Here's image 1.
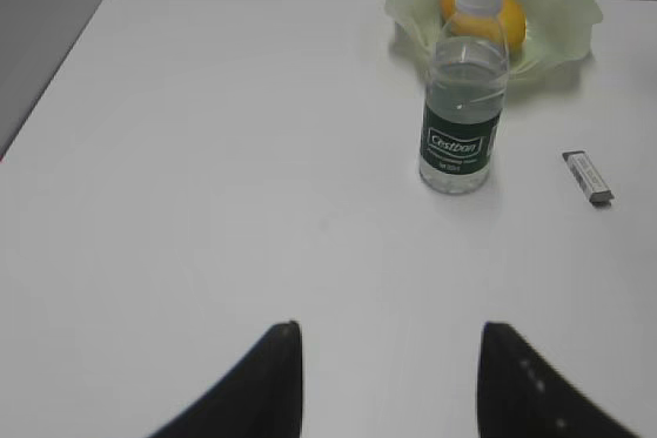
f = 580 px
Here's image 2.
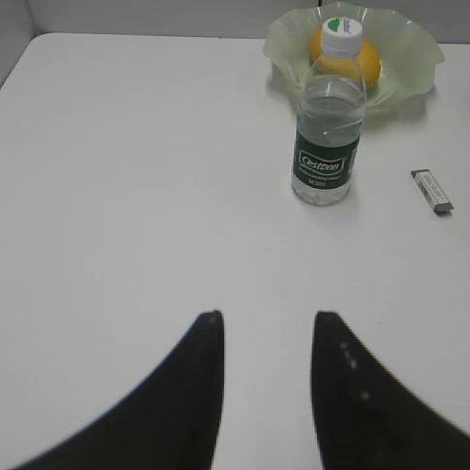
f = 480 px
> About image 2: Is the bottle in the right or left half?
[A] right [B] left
A
